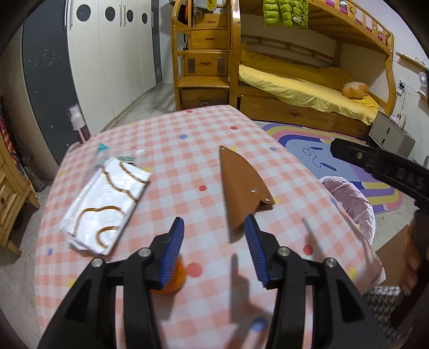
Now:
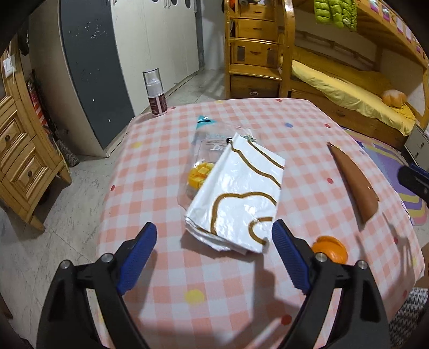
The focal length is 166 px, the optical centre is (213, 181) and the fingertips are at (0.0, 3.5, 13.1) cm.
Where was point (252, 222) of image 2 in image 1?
[101, 230]
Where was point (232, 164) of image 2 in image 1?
[99, 184]
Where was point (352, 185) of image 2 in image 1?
[227, 191]
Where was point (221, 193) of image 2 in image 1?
[84, 208]
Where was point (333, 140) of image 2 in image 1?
[231, 142]
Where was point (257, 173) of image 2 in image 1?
[116, 189]
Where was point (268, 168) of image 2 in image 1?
[128, 185]
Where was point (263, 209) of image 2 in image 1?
[113, 220]
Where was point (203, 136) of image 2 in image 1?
[101, 161]
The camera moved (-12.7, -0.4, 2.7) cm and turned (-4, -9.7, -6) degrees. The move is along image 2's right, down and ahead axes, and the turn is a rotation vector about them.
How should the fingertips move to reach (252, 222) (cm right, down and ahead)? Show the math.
Same point in image 1: (101, 230)
Lens distortion: too large to triangulate
Estimated depth ≈ 12.8 cm
Right of the camera ≈ 3.1 cm
Down from the camera ≈ 3.3 cm
Offset = (right, down, depth) - fingertips = (3.1, 3.3, 12.8) - (0.0, 3.5, 13.1) = (3.1, -0.2, -0.3) cm
Between the fingers? maybe
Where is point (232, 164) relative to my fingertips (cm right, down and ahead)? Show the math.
Same point in image 1: (99, 184)
Lens distortion: too large to triangulate
Estimated depth ≈ 15.8 cm
Right of the camera = (x - centre x) * depth / focal length = (232 - 213) * 15.8 / 166 = 1.8 cm
Down from the camera = (y - centre y) * depth / focal length = (164 - 181) * 15.8 / 166 = -1.6 cm
Offset = (right, down, depth) - fingertips = (1.8, -1.6, 15.8) - (0.0, 3.5, 13.1) = (1.8, -5.1, 2.7) cm
Between the fingers? no
